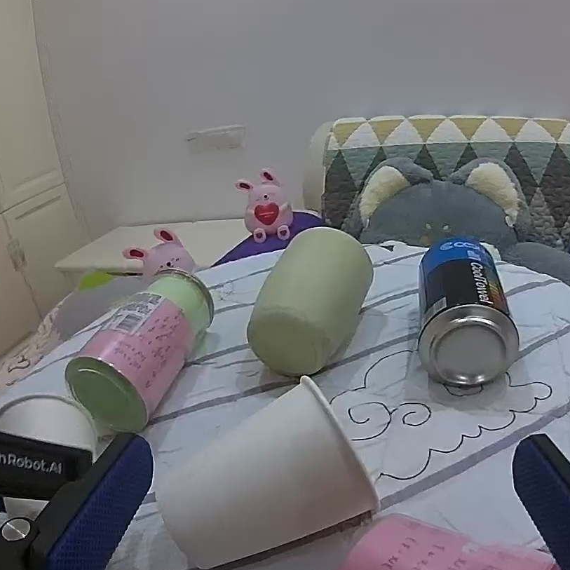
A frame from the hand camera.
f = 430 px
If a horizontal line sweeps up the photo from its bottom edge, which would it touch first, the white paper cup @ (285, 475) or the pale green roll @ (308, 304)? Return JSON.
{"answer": "the white paper cup"}
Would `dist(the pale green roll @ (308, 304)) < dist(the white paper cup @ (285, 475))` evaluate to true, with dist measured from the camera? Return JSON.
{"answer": "no"}
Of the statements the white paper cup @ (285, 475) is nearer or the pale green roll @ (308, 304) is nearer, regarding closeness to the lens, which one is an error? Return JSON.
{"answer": "the pale green roll is nearer"}
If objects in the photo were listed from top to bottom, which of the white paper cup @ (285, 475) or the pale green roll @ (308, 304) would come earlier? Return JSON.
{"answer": "the pale green roll"}
